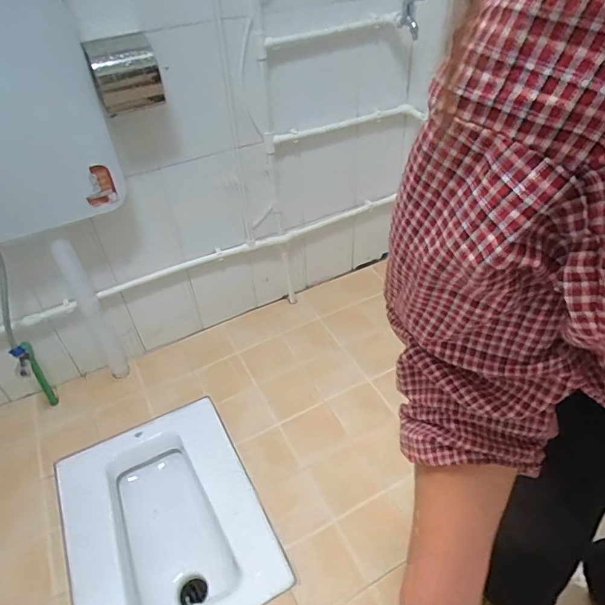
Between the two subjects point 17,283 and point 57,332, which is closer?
point 17,283

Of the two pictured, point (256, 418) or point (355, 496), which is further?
point (256, 418)

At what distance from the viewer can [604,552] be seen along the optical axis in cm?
80.5

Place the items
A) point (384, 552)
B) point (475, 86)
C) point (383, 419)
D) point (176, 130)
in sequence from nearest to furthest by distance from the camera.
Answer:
point (475, 86) → point (384, 552) → point (176, 130) → point (383, 419)

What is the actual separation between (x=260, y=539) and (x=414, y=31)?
1280 mm

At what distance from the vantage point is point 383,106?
131.7cm

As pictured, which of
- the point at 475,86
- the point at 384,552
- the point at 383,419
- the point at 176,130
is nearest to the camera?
the point at 475,86

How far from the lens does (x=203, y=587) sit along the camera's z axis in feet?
3.685

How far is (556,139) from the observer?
0.163 meters

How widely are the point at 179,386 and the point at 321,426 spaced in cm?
43.9

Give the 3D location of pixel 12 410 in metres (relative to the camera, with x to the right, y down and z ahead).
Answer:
(-0.823, 0.306, 1.297)

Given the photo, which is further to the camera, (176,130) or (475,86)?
(176,130)

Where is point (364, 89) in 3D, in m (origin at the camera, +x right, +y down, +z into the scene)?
(0.171, -0.581, 1.246)

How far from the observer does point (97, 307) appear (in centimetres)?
127.8

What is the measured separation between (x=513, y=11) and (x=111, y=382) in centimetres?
141.0

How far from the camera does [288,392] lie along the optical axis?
4.366 feet

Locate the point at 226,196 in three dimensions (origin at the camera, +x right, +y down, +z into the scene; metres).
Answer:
(-0.212, -0.294, 1.264)

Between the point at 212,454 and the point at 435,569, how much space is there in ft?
3.154

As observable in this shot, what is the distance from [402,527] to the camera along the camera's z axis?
1.050 m

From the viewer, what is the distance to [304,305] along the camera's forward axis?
5.194ft

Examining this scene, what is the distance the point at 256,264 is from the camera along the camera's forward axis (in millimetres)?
1440

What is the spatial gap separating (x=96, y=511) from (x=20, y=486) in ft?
0.661

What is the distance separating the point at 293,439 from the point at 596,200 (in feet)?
3.719
